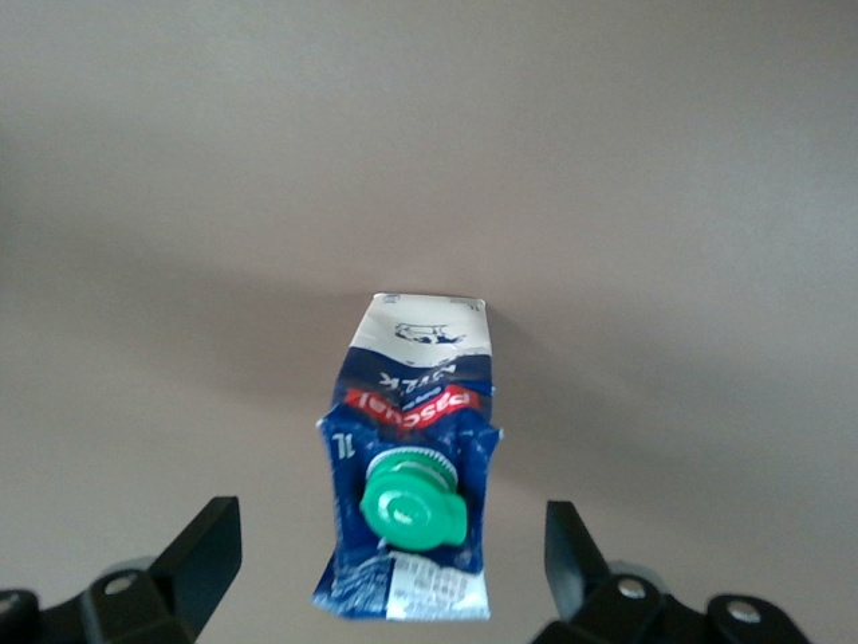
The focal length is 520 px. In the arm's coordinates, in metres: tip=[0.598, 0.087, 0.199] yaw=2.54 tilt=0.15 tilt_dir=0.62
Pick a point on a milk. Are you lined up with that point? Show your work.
Milk: pixel (417, 443)
Going straight down, the gripper lands at: (399, 508)
Gap right in the picture: about 0.005 m
Gap up in the picture: about 0.016 m
Picture right, in the arm's axes = (cos(yaw), sin(yaw)) = (cos(2.54), sin(2.54)) = (-0.824, 0.566)
Picture up, in the arm's axes = (-sin(yaw), cos(yaw)) = (-0.566, -0.824)
Move = gap right * picture right + gap up * picture up = 0.005 * (-0.824, 0.566) + 0.016 * (-0.566, -0.824) = (-0.013, -0.010) m
Target = tip + move = (0.598, 0.087) + (-0.013, -0.010) = (0.585, 0.077) m
Length of the move = sqrt((-0.013)^2 + (-0.010)^2) = 0.016 m
Lined up (within 0.02 m)? 0.016 < 0.02, so yes
